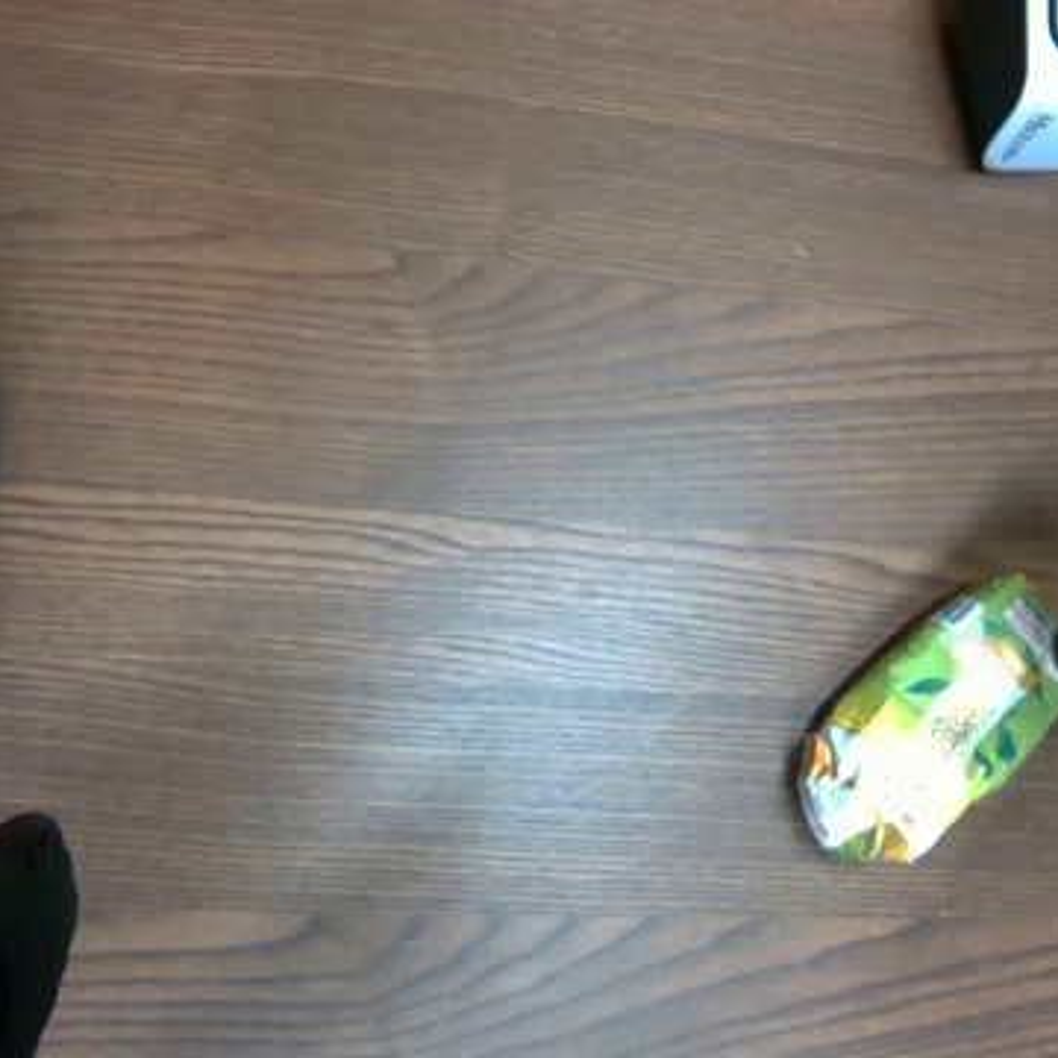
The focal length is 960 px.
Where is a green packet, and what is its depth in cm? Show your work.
Position in the image: (924, 739)
Opposite edges: (880, 662), (993, 790)
Size in the image = √((993 - 880)² + (790 - 662)²) = 171 px
Actual size ≈ 6.8 cm
Distance = focal length · actual size / size in the image = 960 · 6.8 / 171 = 38.2 cm
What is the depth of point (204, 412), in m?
0.40
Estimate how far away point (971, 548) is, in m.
0.45
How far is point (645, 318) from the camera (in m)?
0.45
